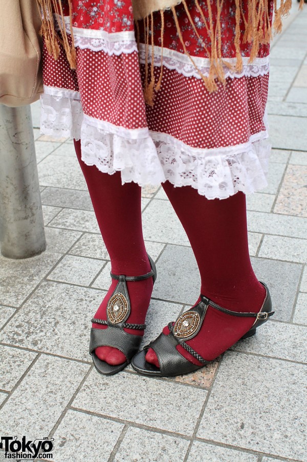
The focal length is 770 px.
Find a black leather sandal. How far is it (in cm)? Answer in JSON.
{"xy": [187, 333], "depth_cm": 118.6}
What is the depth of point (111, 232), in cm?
120.3
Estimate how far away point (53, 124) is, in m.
1.112
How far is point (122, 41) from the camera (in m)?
0.972
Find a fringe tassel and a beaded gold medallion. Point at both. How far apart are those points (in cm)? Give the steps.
Fringe tassel: pixel (162, 42), depth ≈ 98.8 cm
Beaded gold medallion: pixel (187, 324), depth ≈ 119.0 cm
Offset in the image plane ≈ 38.8 cm
Depth offset = 119.0 - 98.8 = 20.2 cm
Total distance = sqrt(offset in the image plane^2 + depth offset^2) = sqrt(38.8^2 + 20.2^2) = 43.7 cm
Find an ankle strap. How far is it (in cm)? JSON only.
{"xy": [238, 313], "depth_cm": 118.0}
